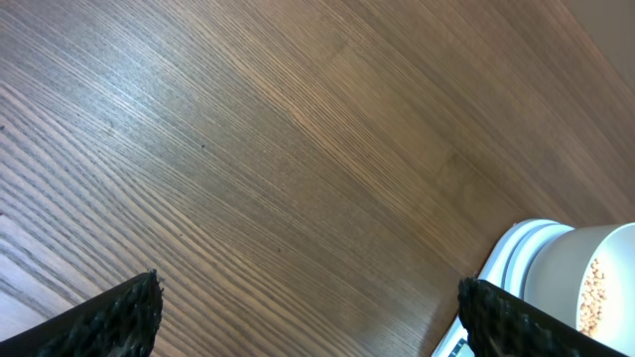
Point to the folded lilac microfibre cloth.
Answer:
not found
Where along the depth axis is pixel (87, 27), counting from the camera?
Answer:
approximately 0.247 m
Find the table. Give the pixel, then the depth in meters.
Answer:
(248, 149), 0.281 m
